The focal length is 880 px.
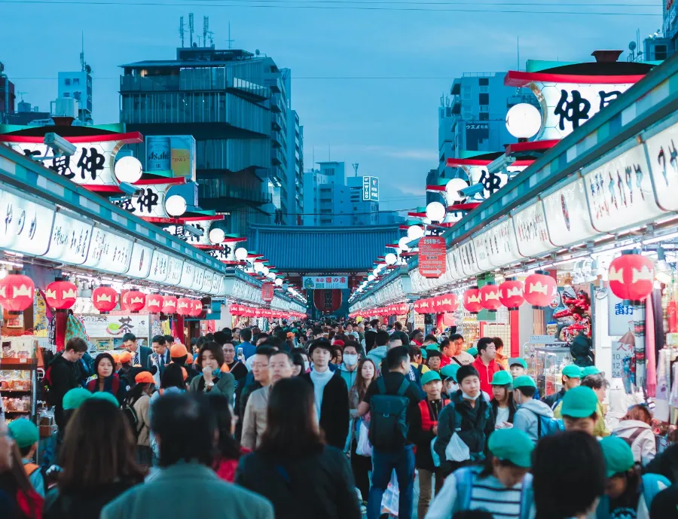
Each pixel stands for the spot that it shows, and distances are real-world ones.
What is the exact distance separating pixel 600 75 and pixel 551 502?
9.03 m

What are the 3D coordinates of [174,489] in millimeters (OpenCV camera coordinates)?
(-630, 882, 3371)

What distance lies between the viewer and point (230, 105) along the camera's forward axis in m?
74.6

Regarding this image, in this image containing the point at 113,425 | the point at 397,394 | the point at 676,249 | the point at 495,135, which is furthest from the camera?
the point at 495,135

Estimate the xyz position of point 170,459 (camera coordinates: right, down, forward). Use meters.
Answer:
(-0.66, 0.79, 3.46)

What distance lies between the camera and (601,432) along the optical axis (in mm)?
6965

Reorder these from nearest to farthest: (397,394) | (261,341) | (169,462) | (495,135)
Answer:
1. (169,462)
2. (397,394)
3. (261,341)
4. (495,135)

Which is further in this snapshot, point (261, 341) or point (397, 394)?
point (261, 341)

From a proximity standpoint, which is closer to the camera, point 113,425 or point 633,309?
point 113,425

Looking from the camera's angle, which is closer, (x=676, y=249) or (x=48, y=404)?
(x=676, y=249)

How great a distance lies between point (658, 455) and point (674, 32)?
195 feet

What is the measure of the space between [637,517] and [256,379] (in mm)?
4112

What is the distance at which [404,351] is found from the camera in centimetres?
866

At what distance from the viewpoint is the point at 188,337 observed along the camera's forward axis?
32125mm

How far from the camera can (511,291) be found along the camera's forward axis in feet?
47.2

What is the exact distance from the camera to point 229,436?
5.73 m

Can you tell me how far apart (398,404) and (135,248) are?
33.4ft

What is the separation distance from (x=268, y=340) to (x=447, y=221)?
37.1 ft

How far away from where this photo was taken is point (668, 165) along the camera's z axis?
684cm

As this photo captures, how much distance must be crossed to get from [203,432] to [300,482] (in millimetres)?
1097

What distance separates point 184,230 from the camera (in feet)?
94.6

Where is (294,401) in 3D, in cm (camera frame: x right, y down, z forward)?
(-23, 73, 454)

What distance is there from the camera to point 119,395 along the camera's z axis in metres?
11.1
